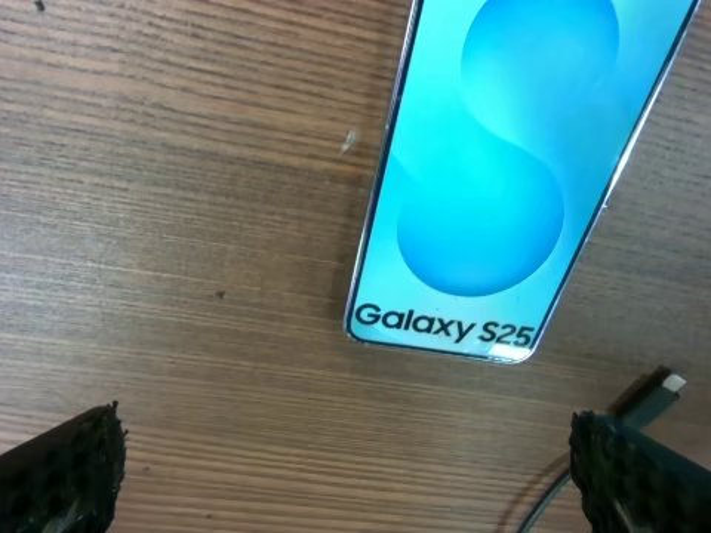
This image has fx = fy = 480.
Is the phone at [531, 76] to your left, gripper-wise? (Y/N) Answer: N
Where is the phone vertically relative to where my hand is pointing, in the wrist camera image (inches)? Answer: up 2.4 inches
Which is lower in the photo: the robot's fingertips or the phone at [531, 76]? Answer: the robot's fingertips
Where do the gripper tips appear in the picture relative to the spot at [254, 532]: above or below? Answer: above
